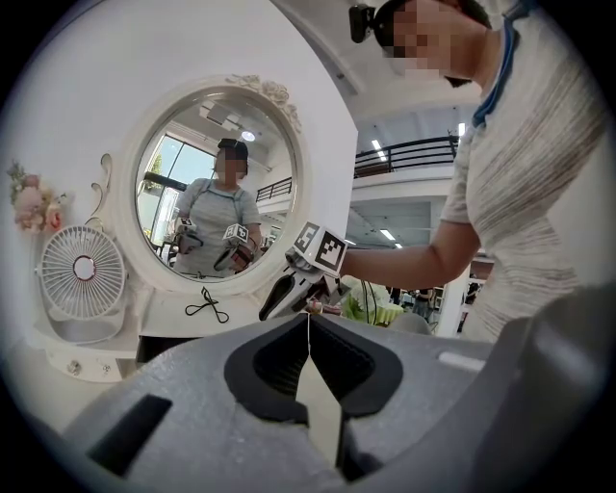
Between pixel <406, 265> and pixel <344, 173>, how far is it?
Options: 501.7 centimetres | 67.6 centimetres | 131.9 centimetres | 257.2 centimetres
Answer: 67.6 centimetres
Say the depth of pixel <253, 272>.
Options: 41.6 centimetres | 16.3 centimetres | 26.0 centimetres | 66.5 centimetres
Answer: 41.6 centimetres
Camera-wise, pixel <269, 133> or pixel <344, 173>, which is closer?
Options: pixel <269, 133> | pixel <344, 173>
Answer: pixel <269, 133>
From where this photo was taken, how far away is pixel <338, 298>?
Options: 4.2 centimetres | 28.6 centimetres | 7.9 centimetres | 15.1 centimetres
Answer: 28.6 centimetres
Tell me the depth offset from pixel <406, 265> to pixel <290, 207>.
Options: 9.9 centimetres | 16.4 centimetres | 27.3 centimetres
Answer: 27.3 centimetres
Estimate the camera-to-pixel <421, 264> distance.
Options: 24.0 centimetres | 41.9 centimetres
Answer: 24.0 centimetres
